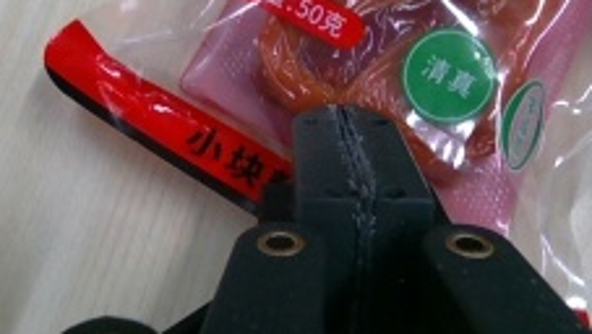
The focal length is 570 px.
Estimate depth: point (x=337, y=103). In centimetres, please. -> 9.7 centimetres
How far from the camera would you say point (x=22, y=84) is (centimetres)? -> 12.0 centimetres
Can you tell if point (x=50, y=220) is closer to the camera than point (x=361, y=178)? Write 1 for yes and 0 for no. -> 0
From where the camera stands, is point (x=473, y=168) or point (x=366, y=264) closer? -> Point (x=366, y=264)
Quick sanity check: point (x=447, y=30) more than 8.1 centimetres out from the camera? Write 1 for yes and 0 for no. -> 1
